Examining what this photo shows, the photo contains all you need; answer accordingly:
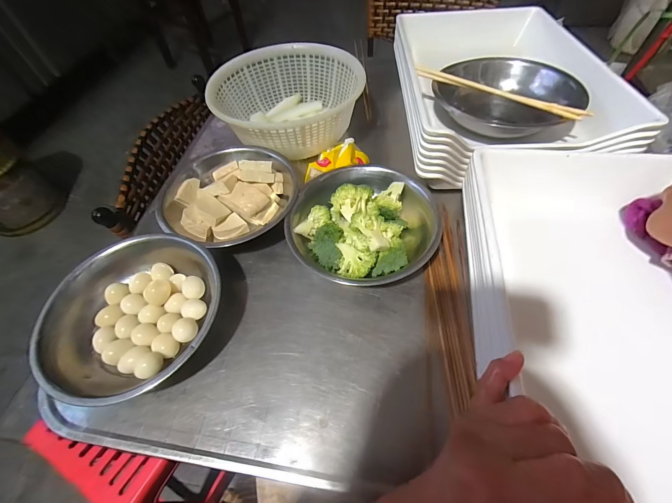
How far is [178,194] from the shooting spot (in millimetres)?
431

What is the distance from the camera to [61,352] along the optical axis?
1.032 ft

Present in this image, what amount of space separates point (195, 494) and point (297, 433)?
62.5cm

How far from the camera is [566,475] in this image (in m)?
0.141

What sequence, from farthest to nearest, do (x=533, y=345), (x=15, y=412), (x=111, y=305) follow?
1. (x=15, y=412)
2. (x=111, y=305)
3. (x=533, y=345)

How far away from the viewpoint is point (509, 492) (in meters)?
0.144

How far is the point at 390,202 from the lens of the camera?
0.389 meters

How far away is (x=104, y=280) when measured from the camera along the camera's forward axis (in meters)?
0.362

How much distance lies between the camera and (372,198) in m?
0.398

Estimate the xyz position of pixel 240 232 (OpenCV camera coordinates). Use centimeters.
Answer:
(-13.0, -2.6, 42.0)

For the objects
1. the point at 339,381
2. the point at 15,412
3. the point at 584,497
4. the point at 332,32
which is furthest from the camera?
the point at 332,32

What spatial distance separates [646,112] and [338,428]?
48.4 centimetres

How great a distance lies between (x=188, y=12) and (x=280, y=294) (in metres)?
1.876

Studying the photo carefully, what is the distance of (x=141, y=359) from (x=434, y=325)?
0.304 metres

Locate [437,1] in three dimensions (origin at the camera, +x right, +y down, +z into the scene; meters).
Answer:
(0.284, -0.704, 0.866)

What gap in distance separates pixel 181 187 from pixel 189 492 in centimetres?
69.8

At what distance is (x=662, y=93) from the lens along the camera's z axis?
0.438 meters

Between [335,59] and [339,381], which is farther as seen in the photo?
[335,59]

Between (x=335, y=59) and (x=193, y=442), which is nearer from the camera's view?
(x=193, y=442)

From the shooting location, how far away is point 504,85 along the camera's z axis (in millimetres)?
434

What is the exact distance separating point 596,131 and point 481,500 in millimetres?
456

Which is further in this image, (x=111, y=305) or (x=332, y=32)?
(x=332, y=32)

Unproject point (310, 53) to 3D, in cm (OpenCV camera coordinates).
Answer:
(-4.6, -35.0, 54.3)
